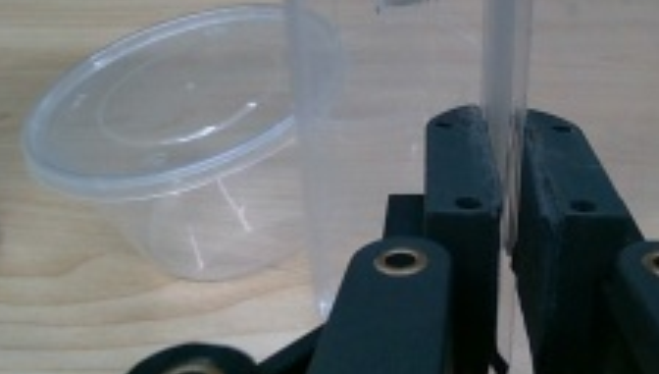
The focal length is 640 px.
In this photo, of point (486, 245) and point (175, 322), the more distant one is point (175, 322).
The range offset of point (36, 184) beyond point (657, 325) is 0.290 metres.
Judging by eye, point (60, 207) is 0.329 metres from the camera.
